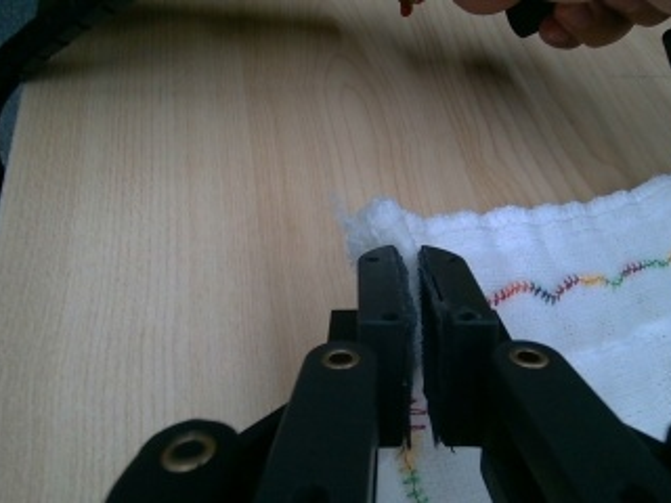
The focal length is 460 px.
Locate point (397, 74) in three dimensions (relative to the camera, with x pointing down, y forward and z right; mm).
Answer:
(-87, 222, 31)

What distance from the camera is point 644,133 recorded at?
9.04 inches

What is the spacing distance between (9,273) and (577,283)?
0.198 metres

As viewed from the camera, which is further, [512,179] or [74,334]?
[512,179]

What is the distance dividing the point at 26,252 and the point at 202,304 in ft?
0.189

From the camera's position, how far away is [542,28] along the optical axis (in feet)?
0.600

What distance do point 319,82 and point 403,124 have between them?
4.3 centimetres

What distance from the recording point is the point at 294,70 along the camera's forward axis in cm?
21.2

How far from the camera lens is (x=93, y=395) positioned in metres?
0.133

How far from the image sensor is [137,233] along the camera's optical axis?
160 mm

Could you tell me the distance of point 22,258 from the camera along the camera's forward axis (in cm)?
15.0

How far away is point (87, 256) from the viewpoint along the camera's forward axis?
6.04 inches

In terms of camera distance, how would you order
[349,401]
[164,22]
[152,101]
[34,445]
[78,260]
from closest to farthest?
[349,401], [34,445], [78,260], [152,101], [164,22]

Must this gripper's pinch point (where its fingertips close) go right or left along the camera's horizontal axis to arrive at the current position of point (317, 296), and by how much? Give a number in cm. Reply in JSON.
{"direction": "left", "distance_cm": 2.3}

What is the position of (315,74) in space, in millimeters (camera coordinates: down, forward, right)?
(-82, 213, -9)

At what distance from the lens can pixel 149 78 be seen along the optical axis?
7.71 inches

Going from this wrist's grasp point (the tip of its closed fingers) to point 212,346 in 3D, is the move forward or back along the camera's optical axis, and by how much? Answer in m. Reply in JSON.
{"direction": "forward", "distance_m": 0.033}

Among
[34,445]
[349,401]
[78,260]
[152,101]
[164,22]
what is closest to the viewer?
[349,401]

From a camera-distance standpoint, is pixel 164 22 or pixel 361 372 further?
pixel 164 22

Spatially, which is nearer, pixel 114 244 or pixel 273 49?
pixel 114 244

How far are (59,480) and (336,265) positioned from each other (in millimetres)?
99

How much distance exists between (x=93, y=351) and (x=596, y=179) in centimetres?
21.6

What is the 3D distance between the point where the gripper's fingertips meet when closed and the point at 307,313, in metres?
0.052

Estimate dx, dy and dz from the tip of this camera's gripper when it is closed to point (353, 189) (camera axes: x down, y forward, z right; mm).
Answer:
(-31, 71, -10)

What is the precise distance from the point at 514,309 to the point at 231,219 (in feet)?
0.358

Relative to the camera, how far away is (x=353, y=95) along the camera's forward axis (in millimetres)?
209

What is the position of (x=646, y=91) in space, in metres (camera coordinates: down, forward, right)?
(-0.093, 0.249, 0.180)
